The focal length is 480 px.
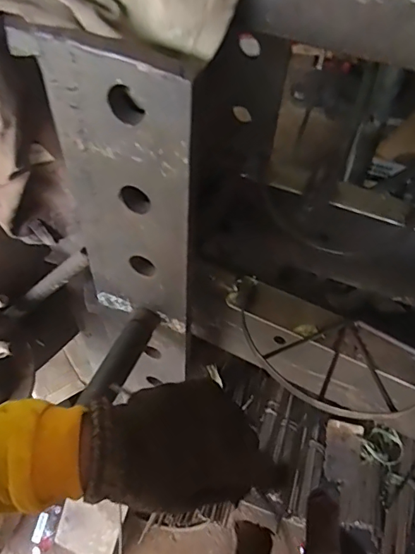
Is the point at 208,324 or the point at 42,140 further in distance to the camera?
the point at 208,324

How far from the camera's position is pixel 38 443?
0.310 meters

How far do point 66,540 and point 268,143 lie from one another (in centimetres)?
104.6

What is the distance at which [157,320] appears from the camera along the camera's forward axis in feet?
1.915

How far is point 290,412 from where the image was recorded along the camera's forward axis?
3.387ft

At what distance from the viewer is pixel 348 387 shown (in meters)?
0.620

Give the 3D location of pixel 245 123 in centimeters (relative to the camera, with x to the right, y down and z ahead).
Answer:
(5.3, -21.5, 69.6)

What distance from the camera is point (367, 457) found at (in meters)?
0.965

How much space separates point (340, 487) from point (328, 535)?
2.342 feet

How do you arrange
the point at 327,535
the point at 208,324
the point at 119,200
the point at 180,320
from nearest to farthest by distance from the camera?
the point at 327,535
the point at 119,200
the point at 180,320
the point at 208,324

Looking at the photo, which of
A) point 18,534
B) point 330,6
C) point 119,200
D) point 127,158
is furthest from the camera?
point 18,534

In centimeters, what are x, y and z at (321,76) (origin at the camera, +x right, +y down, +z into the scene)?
(54.4, -94.5, 235.8)

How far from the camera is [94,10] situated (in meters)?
0.351

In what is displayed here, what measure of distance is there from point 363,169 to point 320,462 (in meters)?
0.761

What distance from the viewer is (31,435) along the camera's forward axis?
311mm

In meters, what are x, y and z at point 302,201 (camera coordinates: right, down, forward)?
(0.131, -0.103, 0.671)

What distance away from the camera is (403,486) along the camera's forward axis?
3.125 ft

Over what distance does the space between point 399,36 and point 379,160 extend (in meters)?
1.659

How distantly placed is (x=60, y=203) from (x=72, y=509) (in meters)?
0.877

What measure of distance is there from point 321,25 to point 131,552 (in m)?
1.259

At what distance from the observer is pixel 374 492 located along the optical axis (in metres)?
0.939
